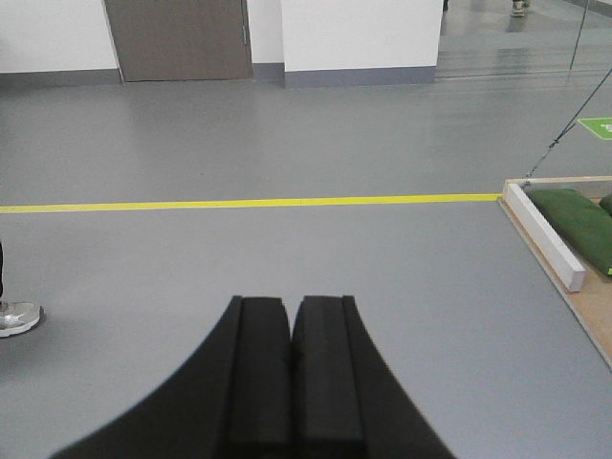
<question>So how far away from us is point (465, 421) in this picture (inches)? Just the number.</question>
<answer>41.1</answer>
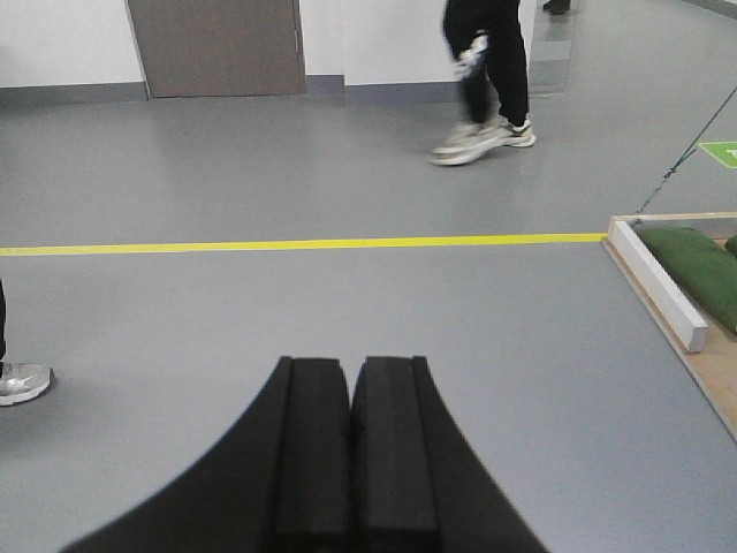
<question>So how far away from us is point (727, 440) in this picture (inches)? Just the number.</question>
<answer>45.3</answer>
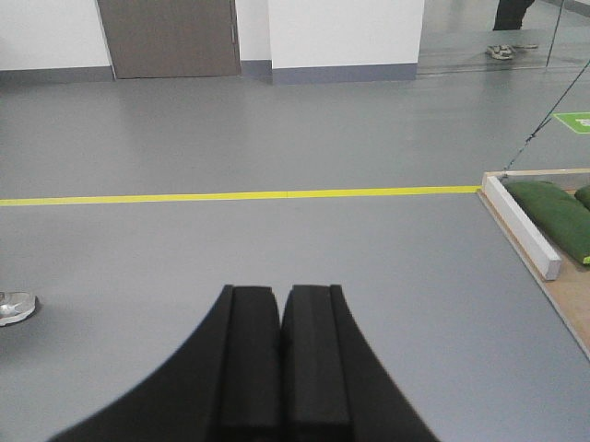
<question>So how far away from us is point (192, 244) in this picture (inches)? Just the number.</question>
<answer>63.4</answer>
